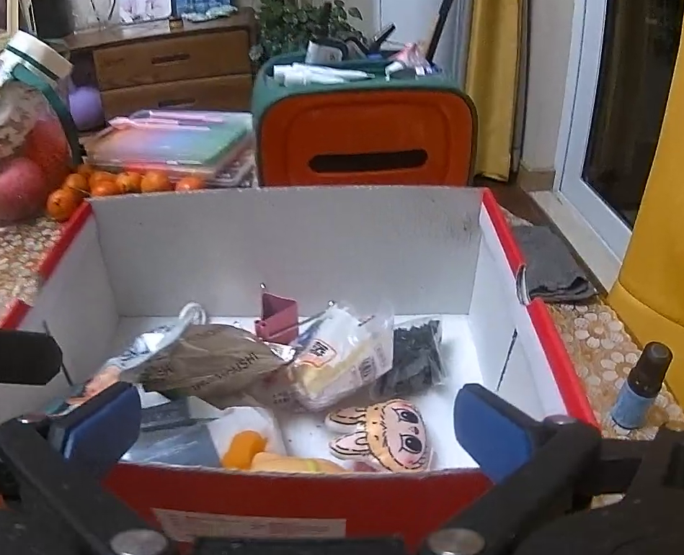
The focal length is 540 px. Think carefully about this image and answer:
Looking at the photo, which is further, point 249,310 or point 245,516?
point 249,310

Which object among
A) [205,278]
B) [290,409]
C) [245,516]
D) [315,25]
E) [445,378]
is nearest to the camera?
[245,516]

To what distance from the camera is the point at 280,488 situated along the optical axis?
0.180 m

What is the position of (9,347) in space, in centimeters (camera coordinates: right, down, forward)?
(-10.7, 2.3, 14.9)

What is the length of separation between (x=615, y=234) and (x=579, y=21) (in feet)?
1.931

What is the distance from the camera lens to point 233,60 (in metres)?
1.533

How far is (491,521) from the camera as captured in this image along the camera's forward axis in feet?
0.209

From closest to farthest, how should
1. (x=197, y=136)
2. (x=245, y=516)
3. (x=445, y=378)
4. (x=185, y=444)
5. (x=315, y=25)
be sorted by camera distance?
(x=245, y=516), (x=185, y=444), (x=445, y=378), (x=197, y=136), (x=315, y=25)

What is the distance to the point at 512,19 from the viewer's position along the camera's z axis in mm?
1325

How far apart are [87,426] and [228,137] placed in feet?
1.754

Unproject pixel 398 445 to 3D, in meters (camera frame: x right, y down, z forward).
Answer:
(0.031, 0.089, 0.276)

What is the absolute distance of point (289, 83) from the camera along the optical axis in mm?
426

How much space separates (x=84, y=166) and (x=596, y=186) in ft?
4.555

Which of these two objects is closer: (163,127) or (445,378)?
(445,378)

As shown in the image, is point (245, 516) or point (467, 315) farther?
point (467, 315)

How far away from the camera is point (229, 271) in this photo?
38.1cm

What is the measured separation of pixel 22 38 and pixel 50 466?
61.1cm

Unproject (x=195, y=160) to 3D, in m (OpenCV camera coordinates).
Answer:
(-0.157, -0.127, 0.555)

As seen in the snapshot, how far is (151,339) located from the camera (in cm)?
28.5

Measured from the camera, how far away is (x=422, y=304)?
0.398m

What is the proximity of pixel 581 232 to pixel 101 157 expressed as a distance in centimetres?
128.5

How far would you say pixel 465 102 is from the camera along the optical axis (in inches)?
16.56

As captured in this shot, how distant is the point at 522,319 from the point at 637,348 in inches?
7.14
